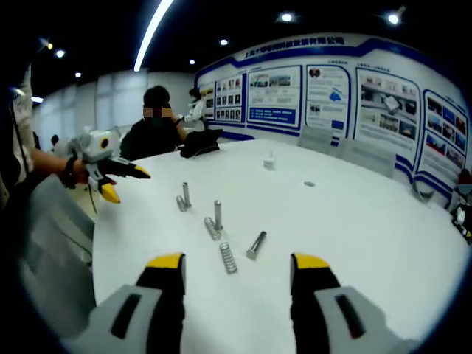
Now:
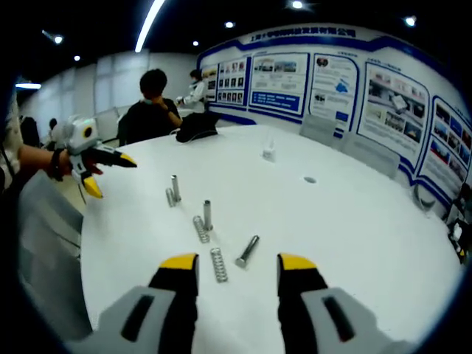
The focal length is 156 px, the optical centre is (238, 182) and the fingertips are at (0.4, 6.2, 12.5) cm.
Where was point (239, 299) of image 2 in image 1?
[249, 287]
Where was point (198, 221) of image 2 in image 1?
[208, 222]
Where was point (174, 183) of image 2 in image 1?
[185, 190]
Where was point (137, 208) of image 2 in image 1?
[149, 214]
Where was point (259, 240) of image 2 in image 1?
[266, 236]
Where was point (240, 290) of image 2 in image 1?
[249, 281]
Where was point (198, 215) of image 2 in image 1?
[209, 217]
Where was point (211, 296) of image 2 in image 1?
[221, 287]
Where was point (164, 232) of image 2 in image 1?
[176, 233]
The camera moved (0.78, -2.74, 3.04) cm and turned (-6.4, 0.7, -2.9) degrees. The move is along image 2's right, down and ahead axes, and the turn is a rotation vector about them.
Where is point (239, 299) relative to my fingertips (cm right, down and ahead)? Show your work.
In image 1: (249, 287)
Lens distortion: too large to triangulate
Depth ≈ 15.4 cm
Right of the camera ≈ 0.1 cm
Down from the camera ≈ 14.5 cm
Offset = (right, down, depth) − fingertips = (0.1, 14.5, 15.4) − (0.4, 6.2, 12.5) = (-0.3, 8.3, 2.9) cm
Between the fingers? no
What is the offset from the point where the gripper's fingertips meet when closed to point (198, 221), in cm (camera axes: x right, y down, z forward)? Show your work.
In image 1: (208, 222)
Lens distortion: small
Corrected for the turn = (208, 222) rotated by (6.4, -0.7, 2.9) degrees = (205, 202)
Disparity in y = 202 − 221 = -19 px
Pixels from centre = 202 − 182 = 20 px
Depth = (focal length × move down − pixels from centre × move ahead) ÷ disparity = (156 × (-2.74) − 20 × 3.04) ÷ (-19) = (-427.44 − 60.8) ÷ (-19) = -488.24 ÷ (-19) = 25.7 cm
Right of the camera ≈ -7.0 cm
Down from the camera ≈ 6.8 cm
Offset = (right, down, depth) − fingertips = (-7.0, 6.8, 25.7) − (0.4, 6.2, 12.5) = (-7.4, 0.6, 13.2) cm
Between the fingers? no
